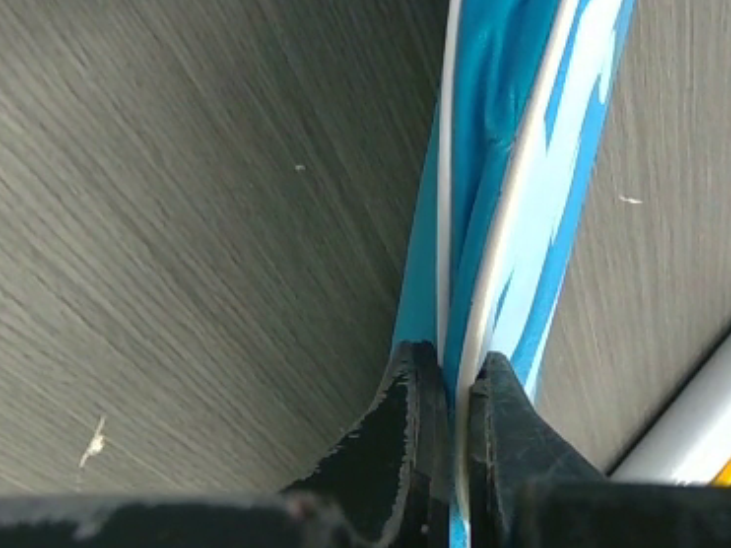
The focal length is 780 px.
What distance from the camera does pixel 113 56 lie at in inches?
8.75

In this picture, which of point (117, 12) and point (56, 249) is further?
point (56, 249)

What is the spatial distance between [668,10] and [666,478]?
15.60 inches

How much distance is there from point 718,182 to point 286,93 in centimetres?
32.4

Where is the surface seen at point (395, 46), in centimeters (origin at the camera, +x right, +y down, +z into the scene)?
(1.1, -8.0, 27.1)

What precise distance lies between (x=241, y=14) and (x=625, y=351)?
38.7cm

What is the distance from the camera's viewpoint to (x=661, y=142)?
1.324 feet

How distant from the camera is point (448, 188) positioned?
120mm

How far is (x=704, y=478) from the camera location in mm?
601

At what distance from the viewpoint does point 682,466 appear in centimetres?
59.5

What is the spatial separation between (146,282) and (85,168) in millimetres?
49

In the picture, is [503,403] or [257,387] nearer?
[503,403]

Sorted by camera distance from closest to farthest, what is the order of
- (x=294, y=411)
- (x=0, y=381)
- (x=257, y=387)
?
(x=0, y=381) < (x=257, y=387) < (x=294, y=411)

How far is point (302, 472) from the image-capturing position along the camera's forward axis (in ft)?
1.26

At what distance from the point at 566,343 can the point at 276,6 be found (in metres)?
0.30

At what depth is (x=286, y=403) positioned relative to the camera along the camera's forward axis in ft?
1.14

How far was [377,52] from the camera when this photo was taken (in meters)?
0.27

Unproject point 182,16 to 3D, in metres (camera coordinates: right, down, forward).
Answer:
(-0.051, -0.073, 0.226)

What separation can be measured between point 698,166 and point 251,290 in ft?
0.95

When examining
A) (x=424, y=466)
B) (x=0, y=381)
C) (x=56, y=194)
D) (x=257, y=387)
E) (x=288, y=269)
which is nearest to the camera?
(x=424, y=466)

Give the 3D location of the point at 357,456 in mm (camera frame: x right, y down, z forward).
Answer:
(-1, 21, 91)

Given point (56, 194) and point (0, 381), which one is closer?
point (56, 194)

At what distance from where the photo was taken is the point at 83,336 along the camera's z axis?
26.9cm
